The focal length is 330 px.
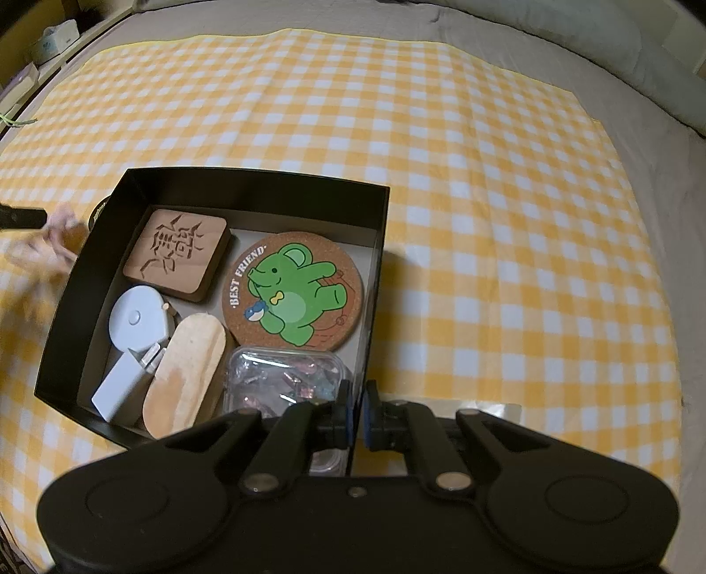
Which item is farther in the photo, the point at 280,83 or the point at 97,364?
the point at 280,83

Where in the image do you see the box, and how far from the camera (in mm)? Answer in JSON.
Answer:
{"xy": [212, 173], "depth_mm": 203}

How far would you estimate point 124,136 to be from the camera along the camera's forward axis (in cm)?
29.5

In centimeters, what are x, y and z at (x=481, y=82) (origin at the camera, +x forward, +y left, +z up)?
(37.1, -17.4, 33.3)

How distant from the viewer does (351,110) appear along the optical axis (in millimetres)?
318

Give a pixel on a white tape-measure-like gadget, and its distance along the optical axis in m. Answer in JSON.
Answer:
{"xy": [137, 321], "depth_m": 0.203}

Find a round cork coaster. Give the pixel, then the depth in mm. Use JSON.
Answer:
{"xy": [293, 292], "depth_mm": 227}

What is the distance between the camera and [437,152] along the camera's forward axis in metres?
0.30

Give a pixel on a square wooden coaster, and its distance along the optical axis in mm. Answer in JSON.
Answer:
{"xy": [176, 255], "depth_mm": 222}

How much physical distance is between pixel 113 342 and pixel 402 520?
10.53 inches

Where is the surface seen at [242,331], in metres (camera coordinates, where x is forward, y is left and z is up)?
(0.214, 0.081, -0.013)

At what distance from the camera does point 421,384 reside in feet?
0.72

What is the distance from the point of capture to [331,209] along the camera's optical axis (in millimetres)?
224

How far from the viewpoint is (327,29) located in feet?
1.34

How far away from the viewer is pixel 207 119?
1.005 ft

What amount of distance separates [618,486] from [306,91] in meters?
0.43

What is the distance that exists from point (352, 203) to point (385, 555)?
210 millimetres

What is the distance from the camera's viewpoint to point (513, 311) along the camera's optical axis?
0.25 meters

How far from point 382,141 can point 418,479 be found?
31.9cm

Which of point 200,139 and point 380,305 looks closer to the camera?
point 380,305

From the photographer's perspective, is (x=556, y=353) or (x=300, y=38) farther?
(x=300, y=38)
